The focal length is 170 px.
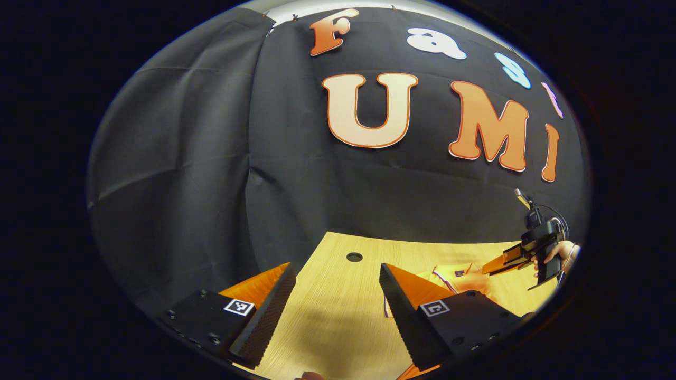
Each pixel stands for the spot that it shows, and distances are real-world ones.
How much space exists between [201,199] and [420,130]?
2.412 feet

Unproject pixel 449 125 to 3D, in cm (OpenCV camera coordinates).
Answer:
(36.1, -25.3, 41.9)

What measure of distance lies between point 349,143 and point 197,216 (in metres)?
0.582

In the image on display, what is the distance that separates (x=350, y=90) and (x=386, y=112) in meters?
0.158

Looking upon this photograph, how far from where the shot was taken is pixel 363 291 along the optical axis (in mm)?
411

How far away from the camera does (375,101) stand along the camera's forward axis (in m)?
0.479

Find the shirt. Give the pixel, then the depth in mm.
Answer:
(465, 279), 364 mm

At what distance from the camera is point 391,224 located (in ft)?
2.082

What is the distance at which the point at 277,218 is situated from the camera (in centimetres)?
65.0

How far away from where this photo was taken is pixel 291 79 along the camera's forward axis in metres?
0.498

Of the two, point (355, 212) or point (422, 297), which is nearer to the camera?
point (422, 297)

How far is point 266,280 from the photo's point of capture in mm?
108

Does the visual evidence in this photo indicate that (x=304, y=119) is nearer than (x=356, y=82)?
No

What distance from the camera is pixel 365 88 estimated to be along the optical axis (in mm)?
471

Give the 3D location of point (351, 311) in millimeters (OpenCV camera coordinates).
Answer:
(35, 345, 338)

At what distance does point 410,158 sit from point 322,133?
33.1cm

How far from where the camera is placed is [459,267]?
0.434 metres

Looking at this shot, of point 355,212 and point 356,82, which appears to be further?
point 355,212
